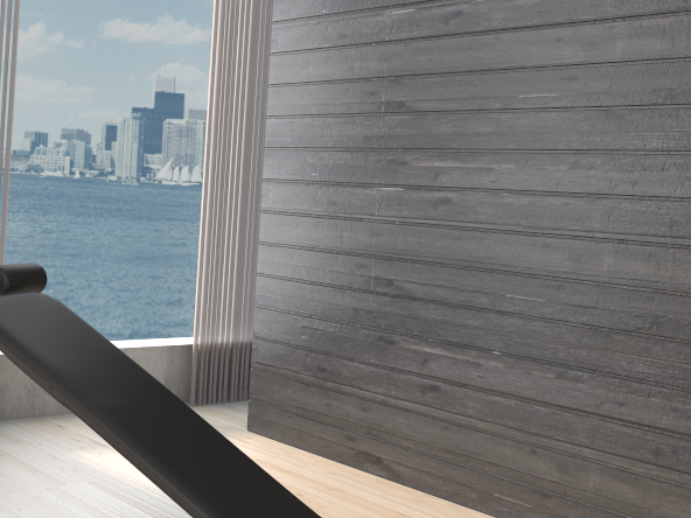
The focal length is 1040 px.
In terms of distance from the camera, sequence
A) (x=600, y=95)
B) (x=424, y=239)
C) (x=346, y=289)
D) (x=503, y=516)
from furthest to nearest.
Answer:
(x=346, y=289) → (x=424, y=239) → (x=503, y=516) → (x=600, y=95)

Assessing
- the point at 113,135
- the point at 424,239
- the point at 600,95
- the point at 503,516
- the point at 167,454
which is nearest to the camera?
the point at 167,454

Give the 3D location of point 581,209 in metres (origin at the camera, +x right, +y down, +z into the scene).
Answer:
(0.68, -0.15, 3.09)

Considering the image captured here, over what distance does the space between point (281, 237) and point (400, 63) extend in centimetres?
87

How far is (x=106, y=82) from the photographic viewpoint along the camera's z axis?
3212 centimetres

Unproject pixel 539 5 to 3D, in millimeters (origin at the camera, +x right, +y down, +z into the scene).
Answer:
(591, -776, 3188)

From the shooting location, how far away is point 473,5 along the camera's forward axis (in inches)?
133

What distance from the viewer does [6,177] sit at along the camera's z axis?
3839 mm

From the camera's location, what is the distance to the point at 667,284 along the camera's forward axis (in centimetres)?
290

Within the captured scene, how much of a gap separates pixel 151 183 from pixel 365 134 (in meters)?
29.7

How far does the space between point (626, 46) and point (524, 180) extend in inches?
19.7

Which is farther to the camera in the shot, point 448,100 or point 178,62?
point 178,62

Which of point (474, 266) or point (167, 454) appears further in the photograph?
point (474, 266)

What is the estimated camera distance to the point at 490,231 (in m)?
3.33

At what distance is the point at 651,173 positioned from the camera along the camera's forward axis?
2932 mm

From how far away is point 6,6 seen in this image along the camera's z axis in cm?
3117

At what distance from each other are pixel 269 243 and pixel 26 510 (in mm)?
1517

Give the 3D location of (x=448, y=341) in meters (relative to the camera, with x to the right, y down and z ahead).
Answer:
(0.33, 0.27, 3.44)

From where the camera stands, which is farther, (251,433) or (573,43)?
(251,433)

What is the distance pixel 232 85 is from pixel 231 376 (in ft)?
4.30

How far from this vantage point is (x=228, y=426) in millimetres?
4239

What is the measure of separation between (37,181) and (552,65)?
30508mm

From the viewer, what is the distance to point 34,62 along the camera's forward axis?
31516mm
